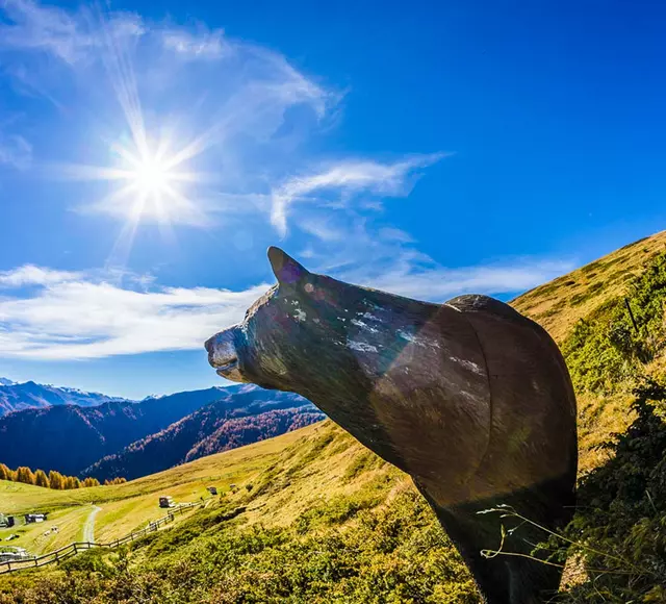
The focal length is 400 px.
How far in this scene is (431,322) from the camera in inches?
184

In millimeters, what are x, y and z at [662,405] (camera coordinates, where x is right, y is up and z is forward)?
(5020, -1578, 6148)

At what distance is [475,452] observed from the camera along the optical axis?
4.70m

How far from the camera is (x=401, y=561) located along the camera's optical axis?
40.4ft

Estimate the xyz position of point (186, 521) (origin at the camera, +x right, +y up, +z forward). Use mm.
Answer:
(-15902, -23825, 43875)

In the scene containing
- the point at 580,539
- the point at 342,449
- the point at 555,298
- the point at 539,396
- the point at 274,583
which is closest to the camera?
the point at 580,539

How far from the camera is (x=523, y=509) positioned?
4996 millimetres

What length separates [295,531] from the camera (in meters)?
23.2

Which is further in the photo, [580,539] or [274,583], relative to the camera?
[274,583]

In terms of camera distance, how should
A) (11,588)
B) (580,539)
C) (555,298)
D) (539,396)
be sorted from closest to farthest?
(580,539) → (539,396) → (11,588) → (555,298)

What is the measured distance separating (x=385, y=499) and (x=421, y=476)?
19410 mm

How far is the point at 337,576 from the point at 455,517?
34.0 feet

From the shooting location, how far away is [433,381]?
4551 mm

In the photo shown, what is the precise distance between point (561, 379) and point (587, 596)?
7.34 feet

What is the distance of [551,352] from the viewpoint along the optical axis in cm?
485

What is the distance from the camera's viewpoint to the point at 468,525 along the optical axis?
541 cm

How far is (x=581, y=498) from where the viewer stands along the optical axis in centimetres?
577

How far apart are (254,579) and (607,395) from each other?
47.2 ft

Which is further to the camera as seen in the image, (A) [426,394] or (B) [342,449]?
(B) [342,449]

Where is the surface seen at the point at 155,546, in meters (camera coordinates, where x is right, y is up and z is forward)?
(-14.94, -20.55, 33.97)

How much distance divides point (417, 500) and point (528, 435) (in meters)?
15.1

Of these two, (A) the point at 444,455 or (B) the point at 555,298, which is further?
(B) the point at 555,298

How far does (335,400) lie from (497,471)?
2.08 m
